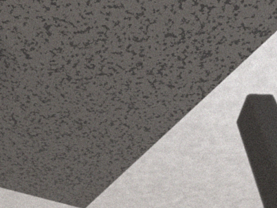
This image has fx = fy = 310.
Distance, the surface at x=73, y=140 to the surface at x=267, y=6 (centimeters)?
40.4cm

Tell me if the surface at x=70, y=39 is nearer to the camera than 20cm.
no

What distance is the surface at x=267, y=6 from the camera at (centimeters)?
39.2cm

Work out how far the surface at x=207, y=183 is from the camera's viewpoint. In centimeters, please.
249.8cm

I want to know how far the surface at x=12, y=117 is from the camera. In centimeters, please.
55.2cm

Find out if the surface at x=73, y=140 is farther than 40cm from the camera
yes

